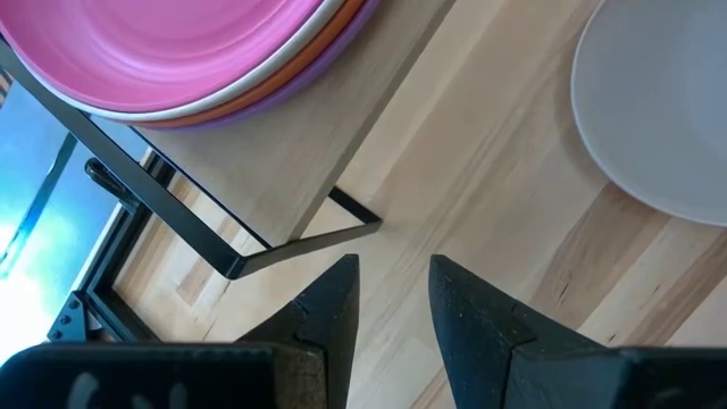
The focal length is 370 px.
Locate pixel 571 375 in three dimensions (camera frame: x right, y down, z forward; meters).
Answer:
(0.026, 0.021, 0.046)

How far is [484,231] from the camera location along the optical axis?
27.7 centimetres

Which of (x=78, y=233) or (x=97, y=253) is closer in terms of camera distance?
(x=97, y=253)

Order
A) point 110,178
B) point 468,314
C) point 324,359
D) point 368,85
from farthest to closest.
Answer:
point 110,178 > point 368,85 > point 468,314 > point 324,359

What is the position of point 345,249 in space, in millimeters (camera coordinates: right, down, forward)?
(-17, 35, 310)

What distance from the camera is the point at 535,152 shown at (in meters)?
0.268

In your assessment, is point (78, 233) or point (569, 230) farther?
point (78, 233)

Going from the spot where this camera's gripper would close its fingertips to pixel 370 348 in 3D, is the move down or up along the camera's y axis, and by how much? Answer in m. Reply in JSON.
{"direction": "down", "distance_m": 0.096}

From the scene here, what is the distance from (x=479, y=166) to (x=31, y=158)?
0.510 meters

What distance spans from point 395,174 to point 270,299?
0.158 metres

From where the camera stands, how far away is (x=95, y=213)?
392mm

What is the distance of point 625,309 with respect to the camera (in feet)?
0.812

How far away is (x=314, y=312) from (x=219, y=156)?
0.126 m

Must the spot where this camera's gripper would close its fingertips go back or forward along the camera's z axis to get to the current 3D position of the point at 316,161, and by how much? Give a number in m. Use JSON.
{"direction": "forward", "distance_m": 0.048}

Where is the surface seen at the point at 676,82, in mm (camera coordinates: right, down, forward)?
(207, -84, 242)

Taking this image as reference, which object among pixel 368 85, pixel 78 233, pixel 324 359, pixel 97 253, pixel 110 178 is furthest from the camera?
pixel 78 233

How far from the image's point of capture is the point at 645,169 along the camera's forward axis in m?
0.244

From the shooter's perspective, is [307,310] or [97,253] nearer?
[307,310]

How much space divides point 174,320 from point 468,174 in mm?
311

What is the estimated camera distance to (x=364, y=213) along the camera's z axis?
0.996 ft

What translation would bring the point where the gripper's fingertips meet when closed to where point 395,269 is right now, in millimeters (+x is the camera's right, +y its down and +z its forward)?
(14, 30, 187)

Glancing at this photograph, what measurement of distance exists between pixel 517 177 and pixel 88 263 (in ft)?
1.398

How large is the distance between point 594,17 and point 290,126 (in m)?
0.238

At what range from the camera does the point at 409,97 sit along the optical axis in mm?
297

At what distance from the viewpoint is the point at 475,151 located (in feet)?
0.920

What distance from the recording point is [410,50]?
5.82 inches

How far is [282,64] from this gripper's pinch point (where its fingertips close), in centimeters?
7.6
